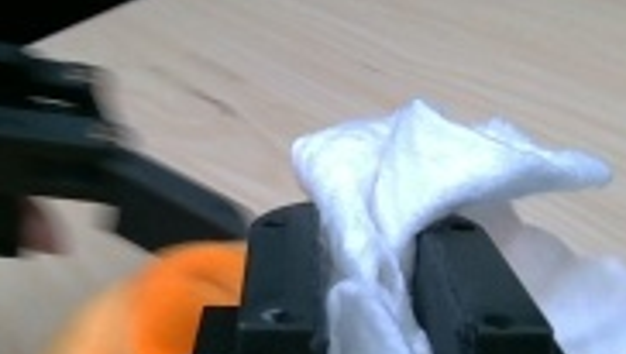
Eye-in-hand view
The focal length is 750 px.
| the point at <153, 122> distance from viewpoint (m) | 0.41 |
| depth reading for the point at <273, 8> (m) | 0.52 |
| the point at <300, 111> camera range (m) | 0.40 |
